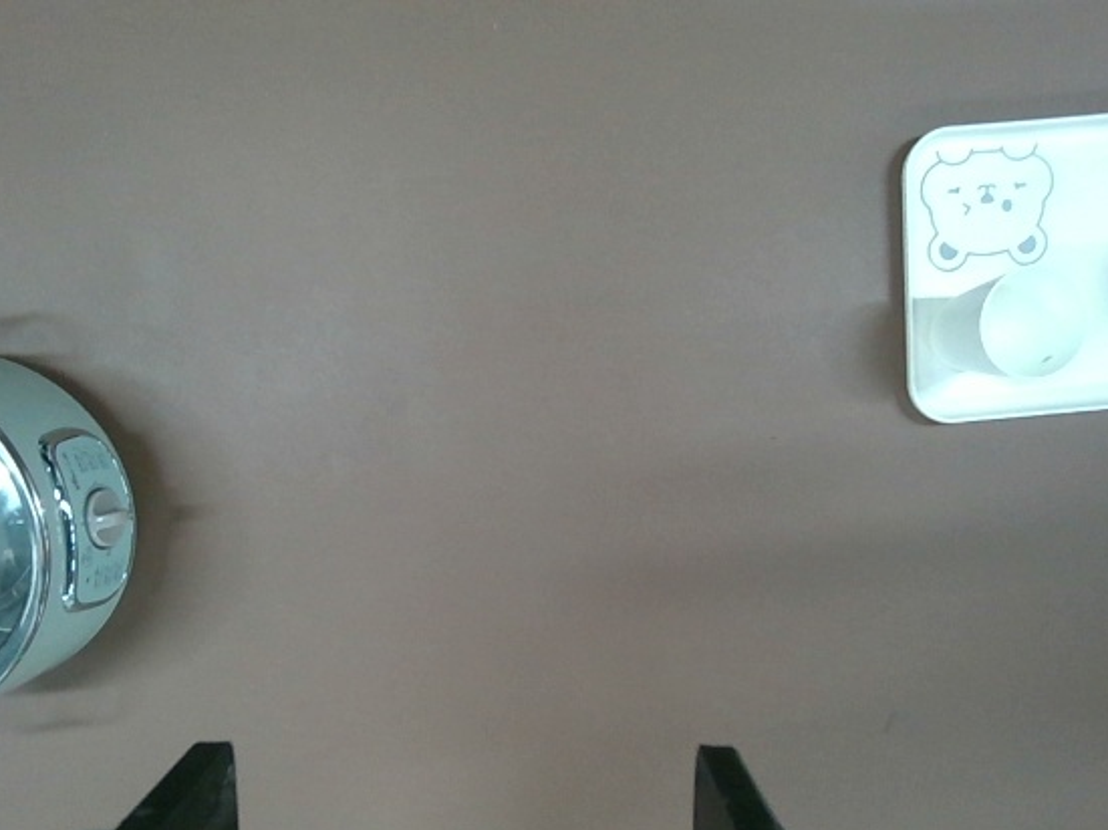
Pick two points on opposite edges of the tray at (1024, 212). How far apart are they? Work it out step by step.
Actual span ≈ 22.2 cm
Opposite edges: (1025, 121), (1035, 413)
Apparent span = √((1035 − 1025)² + (413 − 121)²) = 292 px
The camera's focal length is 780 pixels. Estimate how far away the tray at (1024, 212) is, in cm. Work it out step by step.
Depth = focal length × actual span ÷ apparent span = 780 × 22.2 ÷ 292 = 59.3 cm
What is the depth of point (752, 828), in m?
0.119
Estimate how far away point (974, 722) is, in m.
0.646
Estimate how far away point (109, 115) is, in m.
0.569
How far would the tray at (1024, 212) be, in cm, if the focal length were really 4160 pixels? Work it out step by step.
Depth = focal length × actual span ÷ apparent span = 4160 × 22.2 ÷ 292 = 316.3 cm
